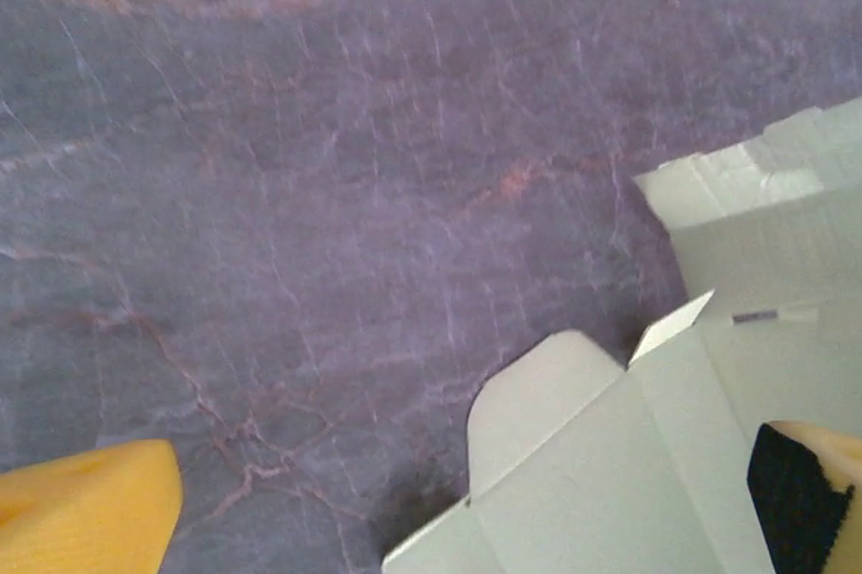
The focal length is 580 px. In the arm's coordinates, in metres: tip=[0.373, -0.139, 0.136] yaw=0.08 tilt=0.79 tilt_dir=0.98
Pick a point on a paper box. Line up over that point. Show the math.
Paper box: at (607, 469)
Going straight down, the gripper lands at: (275, 385)
Error right in the picture ~ 0.147 m
Error up in the picture ~ -0.047 m
Picture right, in the arm's axes = (cos(yaw), sin(yaw)) = (cos(0.08), sin(0.08)) = (0.997, 0.080)
Picture up, in the arm's axes = (-sin(yaw), cos(yaw)) = (-0.080, 0.997)
Move = error right * picture right + error up * picture up = 0.147 * (0.997, 0.080) + (-0.047) * (-0.080, 0.997) = (0.150, -0.035) m
New position = tip + move = (0.373, -0.139) + (0.150, -0.035) = (0.523, -0.174) m
Distance to move = sqrt(0.150**2 + (-0.035)**2) = 0.154 m
Lined up already (within 0.02 m)? 0.154 >= 0.02, so no
